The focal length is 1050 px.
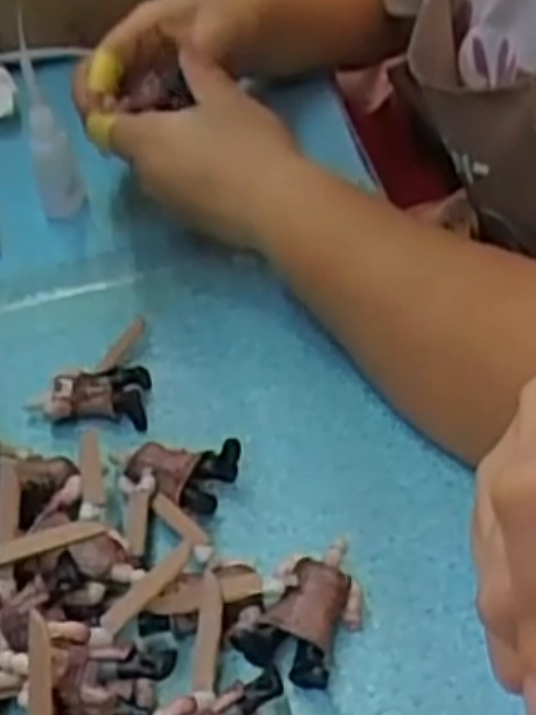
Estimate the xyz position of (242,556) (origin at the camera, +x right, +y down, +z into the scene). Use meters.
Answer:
(-0.011, 0.082, 0.430)

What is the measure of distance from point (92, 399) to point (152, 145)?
0.129 m

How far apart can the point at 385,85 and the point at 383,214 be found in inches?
30.97

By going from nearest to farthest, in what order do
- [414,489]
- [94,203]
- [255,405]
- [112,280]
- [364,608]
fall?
[364,608] → [414,489] → [255,405] → [112,280] → [94,203]

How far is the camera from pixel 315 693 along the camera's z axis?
373 millimetres

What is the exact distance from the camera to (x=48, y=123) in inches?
24.20

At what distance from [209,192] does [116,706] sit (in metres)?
0.262

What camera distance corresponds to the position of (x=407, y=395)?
44.1 cm

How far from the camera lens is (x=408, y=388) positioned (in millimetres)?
438

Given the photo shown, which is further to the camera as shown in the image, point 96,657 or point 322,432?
point 322,432

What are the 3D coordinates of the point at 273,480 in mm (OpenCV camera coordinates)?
(2, 54, 465)

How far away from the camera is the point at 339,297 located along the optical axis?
0.453 m

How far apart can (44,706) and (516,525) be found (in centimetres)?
23.5

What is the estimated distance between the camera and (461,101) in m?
0.523

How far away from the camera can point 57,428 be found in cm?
50.0

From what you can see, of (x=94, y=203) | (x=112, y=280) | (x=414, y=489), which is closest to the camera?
(x=414, y=489)

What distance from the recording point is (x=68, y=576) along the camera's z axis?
0.382 metres

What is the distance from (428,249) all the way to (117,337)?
0.179 meters

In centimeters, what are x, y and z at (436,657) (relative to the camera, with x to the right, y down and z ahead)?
(6.2, 11.1, 38.3)

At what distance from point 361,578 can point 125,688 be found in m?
0.106

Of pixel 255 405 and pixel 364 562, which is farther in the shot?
pixel 255 405

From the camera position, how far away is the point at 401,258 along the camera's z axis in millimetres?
456
